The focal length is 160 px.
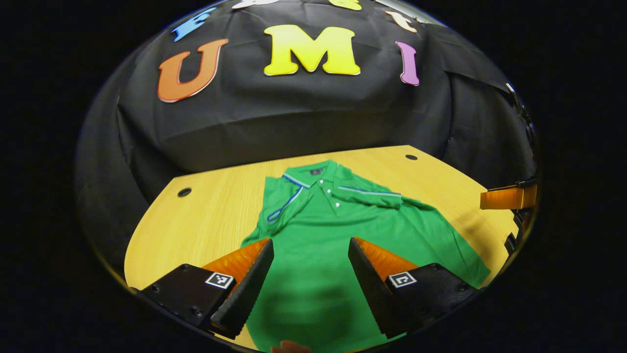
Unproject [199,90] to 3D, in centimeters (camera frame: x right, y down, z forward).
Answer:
(-38.6, -34.7, 34.0)

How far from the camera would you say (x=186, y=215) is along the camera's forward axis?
10.68 inches

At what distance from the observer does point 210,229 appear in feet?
0.793

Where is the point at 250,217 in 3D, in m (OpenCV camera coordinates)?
(-0.120, 0.081, 0.278)

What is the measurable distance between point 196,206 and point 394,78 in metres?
0.833

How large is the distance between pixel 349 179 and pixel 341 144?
0.265 m

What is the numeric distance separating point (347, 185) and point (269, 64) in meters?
0.497

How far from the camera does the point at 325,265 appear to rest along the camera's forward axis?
0.184m

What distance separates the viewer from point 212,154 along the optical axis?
479 millimetres

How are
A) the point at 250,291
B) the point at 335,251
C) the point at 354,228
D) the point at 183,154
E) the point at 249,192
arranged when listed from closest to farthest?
1. the point at 250,291
2. the point at 335,251
3. the point at 354,228
4. the point at 249,192
5. the point at 183,154

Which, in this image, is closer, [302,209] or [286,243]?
[286,243]

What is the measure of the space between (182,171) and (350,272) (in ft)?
2.225

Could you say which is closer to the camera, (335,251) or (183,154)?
(335,251)

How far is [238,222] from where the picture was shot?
263 mm

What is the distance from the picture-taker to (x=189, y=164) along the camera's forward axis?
1.545ft

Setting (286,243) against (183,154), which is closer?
(286,243)

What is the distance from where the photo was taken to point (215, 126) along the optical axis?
0.425m

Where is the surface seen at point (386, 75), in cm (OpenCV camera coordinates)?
(29.1, -47.0, 43.7)

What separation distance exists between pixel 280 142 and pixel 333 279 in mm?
485

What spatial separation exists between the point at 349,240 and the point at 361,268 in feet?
0.408

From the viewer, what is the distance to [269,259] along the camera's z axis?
0.124 m

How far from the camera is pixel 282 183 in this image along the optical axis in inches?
15.14

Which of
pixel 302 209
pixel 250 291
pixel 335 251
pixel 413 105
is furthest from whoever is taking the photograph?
pixel 413 105
